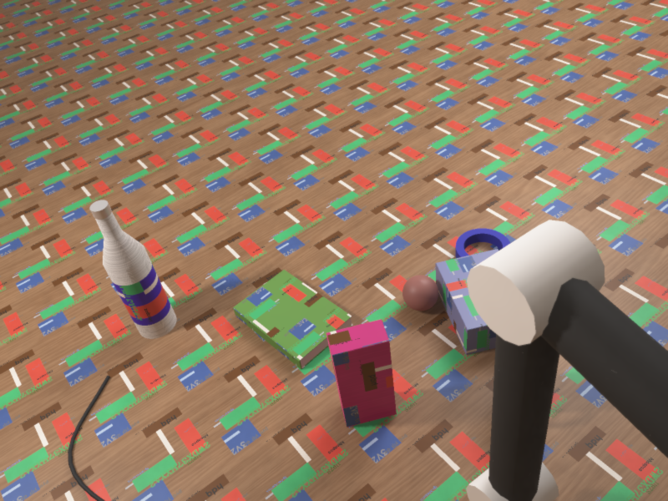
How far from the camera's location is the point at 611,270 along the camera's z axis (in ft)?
3.778

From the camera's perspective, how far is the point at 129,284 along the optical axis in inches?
41.88

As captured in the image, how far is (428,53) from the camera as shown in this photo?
1889 mm

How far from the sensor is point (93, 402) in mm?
1067

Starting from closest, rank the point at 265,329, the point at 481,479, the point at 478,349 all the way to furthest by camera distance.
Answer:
the point at 481,479 < the point at 478,349 < the point at 265,329

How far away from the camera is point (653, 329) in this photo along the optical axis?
1.042 m

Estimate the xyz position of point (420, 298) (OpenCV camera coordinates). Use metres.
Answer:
(0.156, 0.087, 1.092)

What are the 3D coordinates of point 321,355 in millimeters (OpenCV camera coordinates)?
(-23, 189, 1089)

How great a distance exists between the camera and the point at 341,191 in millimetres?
1432

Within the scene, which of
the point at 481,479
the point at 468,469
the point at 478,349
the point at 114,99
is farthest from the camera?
the point at 114,99

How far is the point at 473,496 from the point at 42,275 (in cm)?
103.7

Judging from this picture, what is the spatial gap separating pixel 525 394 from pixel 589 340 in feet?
0.454

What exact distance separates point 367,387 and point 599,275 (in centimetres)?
48.0

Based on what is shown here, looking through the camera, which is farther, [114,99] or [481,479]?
[114,99]

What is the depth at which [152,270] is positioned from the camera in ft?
3.586

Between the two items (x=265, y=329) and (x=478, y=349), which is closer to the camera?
(x=478, y=349)

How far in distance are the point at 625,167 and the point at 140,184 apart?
3.850 feet

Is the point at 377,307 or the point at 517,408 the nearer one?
the point at 517,408

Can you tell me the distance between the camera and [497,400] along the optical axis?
62.5cm

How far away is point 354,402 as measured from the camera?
93.5 cm

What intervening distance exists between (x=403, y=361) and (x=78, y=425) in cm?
56.9

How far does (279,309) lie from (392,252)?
27.5cm

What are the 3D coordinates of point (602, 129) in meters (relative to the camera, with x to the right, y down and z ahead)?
(0.659, -0.296, 1.484)
